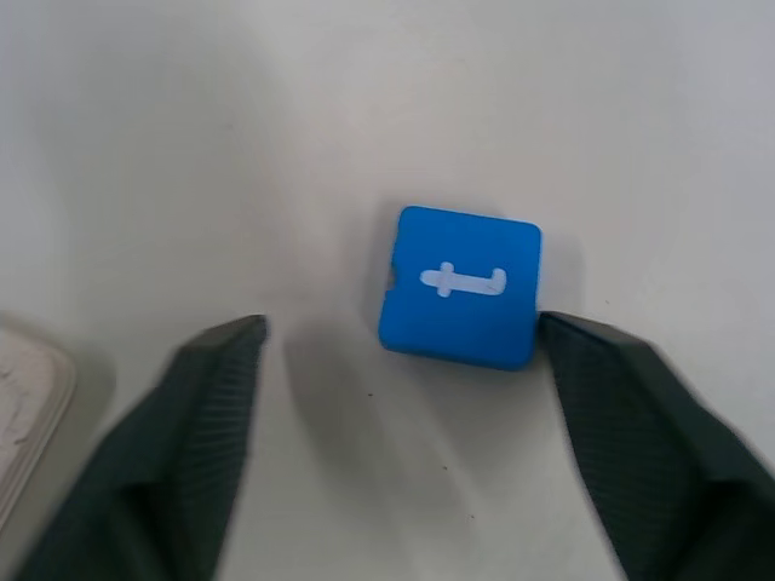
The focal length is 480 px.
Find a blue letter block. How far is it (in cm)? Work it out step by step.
Position in the image: (460, 287)
Edge pixels: (452, 359), (475, 215)
Apparent size = sqrt((475 - 452)^2 + (359 - 215)^2) = 146 px
Real size: about 3.2 cm
Depth = focal length * real size / apparent size = 480 * 3.2 / 146 = 10.5 cm
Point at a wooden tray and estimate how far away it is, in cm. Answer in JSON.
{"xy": [24, 392], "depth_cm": 10.3}
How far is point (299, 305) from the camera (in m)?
0.111
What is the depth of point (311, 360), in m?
0.107
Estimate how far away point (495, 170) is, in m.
0.118
